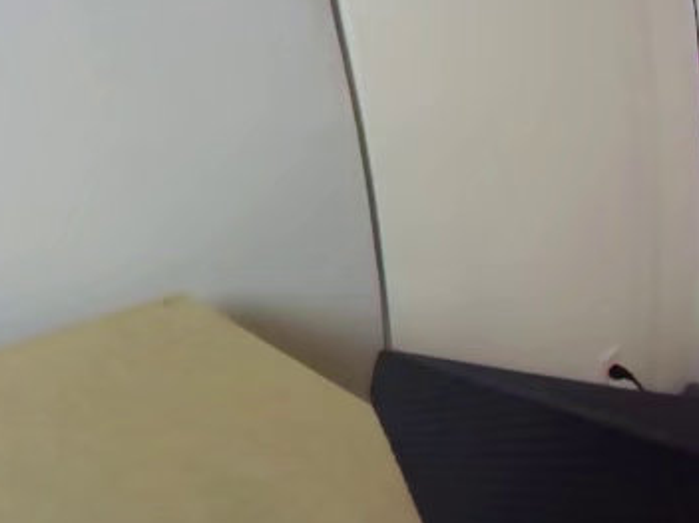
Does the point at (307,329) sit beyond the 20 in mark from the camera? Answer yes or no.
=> Yes.
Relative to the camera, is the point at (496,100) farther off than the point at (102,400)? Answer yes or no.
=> Yes.
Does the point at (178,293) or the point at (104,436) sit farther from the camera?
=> Of the point at (178,293) and the point at (104,436), the camera is farther from the point at (178,293).
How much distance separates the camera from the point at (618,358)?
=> The point at (618,358) has a depth from the camera of 48.7 in.
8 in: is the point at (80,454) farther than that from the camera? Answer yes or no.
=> Yes.
